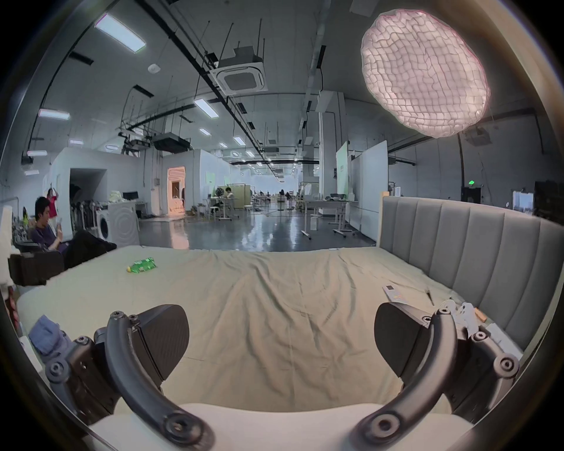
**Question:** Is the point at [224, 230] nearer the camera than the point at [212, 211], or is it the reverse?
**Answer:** point at [224, 230]

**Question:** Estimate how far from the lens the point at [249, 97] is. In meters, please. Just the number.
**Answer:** 5.18

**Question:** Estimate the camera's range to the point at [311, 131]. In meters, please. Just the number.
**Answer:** 6.36

